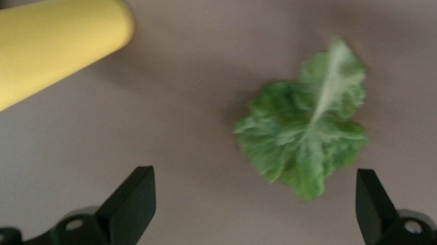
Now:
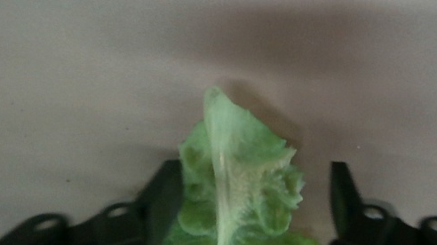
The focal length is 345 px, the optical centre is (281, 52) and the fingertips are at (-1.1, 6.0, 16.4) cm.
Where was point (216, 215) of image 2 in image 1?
[315, 101]
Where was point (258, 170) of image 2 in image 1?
[344, 82]
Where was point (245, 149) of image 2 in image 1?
[342, 69]
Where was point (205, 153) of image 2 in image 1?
[318, 68]
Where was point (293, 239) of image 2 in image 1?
[351, 124]
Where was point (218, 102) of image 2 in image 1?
[338, 43]
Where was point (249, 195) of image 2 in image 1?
[336, 94]
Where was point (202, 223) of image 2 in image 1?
[306, 104]
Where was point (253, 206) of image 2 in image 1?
[336, 100]
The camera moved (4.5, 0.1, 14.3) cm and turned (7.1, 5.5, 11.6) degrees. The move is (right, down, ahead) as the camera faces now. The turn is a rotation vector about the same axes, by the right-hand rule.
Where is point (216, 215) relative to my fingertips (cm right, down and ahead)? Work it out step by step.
Match in image 1: (315, 101)
Lens distortion: small
Corrected for the turn = (315, 101) rotated by (-7.1, -5.5, -11.6) degrees = (296, 140)
Parallax in x = 296 - 216 = 80 px
Pixels from centre = 296 - 281 = 15 px
Depth = (focal length · move right - pixels from centre · move ahead) / parallax = (345 · 4.5 - 15 · 14.3) / 80 = (1552.5 - 214.5) / 80 = 1338 / 80 = 16.7 cm
Right of the camera = (x - centre x) · depth / focal length = (216 - 281) · 16.7 / 345 = -3.1 cm
Down from the camera = (y - centre y) · depth / focal length = (215 - 52) · 16.7 / 345 = 7.9 cm
Offset = (right, down, depth) - fingertips = (-3.1, 7.9, 16.7) - (-1.1, 6.0, 16.4) = (-2.0, 1.9, 0.3) cm
Is that point where the fingertips would close? no
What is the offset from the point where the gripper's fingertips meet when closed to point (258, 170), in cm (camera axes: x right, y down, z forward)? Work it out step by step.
Match in image 1: (344, 82)
Lens distortion: small
Corrected for the turn = (344, 82) rotated by (-7.1, -5.5, -11.6) degrees = (320, 115)
Parallax in x = 320 - 258 = 62 px
Pixels from centre = 320 - 281 = 39 px
Depth = (focal length · move right - pixels from centre · move ahead) / parallax = (345 · 4.5 - 39 · 14.3) / 62 = (1552.5 - 557.7) / 62 = 994.8 / 62 = 16.0 cm
Right of the camera = (x - centre x) · depth / focal length = (258 - 281) · 16.0 / 345 = -1.1 cm
Down from the camera = (y - centre y) · depth / focal length = (170 - 52) · 16.0 / 345 = 5.5 cm
Offset = (right, down, depth) - fingertips = (-1.1, 5.5, 16.0) - (-1.1, 6.0, 16.4) = (0.0, -0.5, -0.4) cm
Is that point where the fingertips would close? yes
